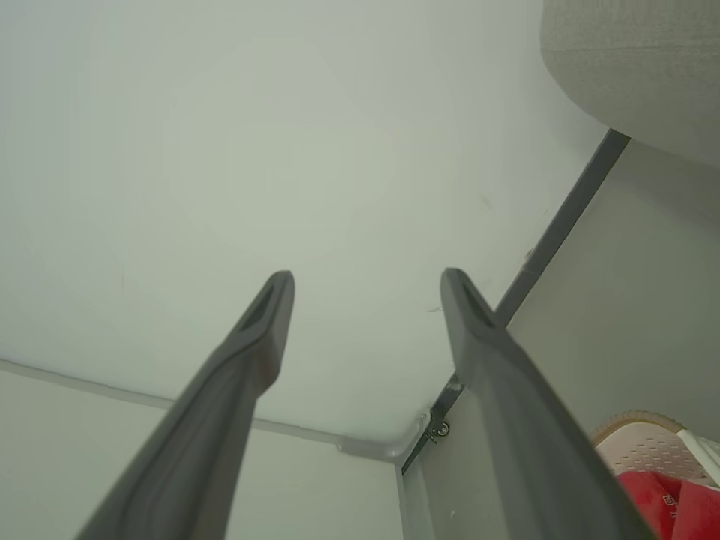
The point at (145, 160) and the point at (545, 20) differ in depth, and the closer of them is the point at (545, 20).
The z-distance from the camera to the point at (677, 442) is 41 centimetres.
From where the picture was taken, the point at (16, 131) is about 66 centimetres away.
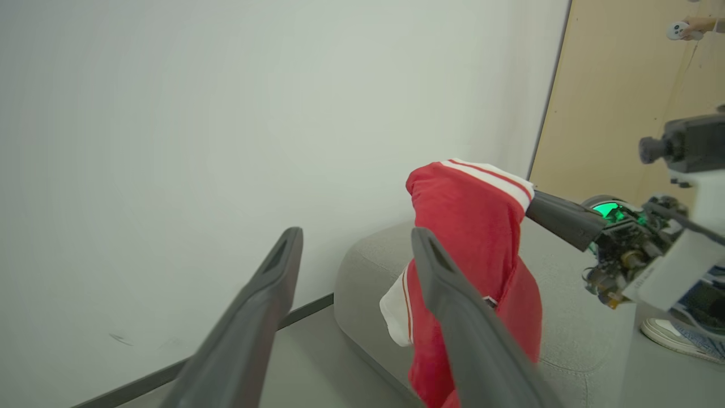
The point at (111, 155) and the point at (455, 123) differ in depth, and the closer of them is the point at (111, 155).
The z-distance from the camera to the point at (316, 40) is 70 centimetres.
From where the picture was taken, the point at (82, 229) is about 51 centimetres away.
